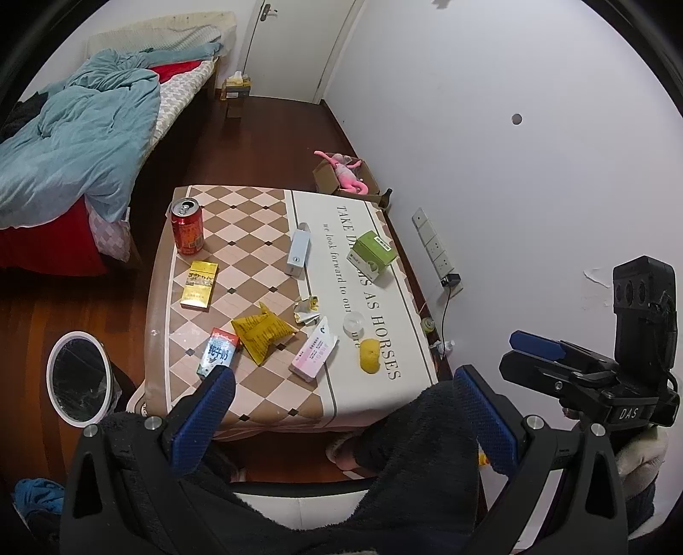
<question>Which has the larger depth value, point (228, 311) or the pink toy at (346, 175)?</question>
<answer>The pink toy at (346, 175) is the more distant one.</answer>
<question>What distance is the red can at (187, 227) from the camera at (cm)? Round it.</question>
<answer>I'd say 40 centimetres.</answer>
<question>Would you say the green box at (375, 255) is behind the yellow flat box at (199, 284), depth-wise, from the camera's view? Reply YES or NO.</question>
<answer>YES</answer>
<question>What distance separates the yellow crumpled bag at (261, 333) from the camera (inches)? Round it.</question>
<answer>It's 16 inches away.</answer>
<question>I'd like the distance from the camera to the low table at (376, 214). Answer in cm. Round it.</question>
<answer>About 75 centimetres.</answer>
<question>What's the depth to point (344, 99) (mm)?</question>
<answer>That's 1757 millimetres.</answer>
